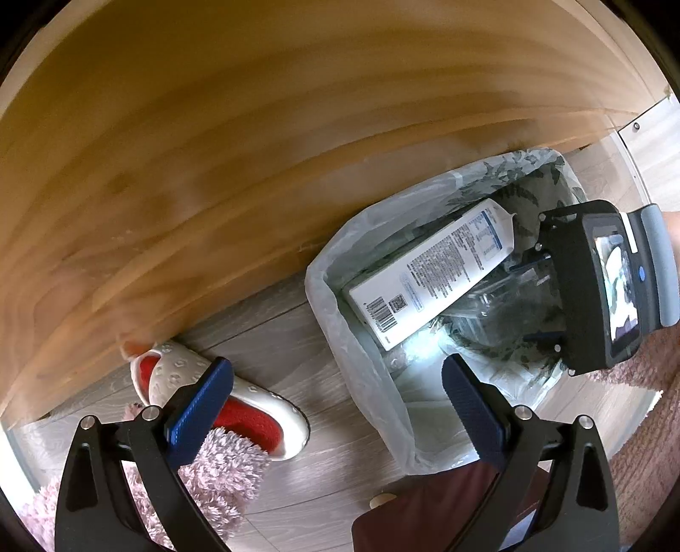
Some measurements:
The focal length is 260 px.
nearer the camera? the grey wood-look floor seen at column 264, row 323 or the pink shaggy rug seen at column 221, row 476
pink shaggy rug

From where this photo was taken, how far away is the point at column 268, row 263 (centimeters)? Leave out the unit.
17.9

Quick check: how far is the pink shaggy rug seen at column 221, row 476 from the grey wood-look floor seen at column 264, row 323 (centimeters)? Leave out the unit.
20.4

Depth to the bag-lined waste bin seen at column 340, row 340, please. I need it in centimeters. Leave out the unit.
14.7

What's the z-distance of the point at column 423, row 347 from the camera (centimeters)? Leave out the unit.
33.2

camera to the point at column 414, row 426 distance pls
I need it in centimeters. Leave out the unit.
19.7

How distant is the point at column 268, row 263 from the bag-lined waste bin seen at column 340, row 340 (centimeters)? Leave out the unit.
7.5

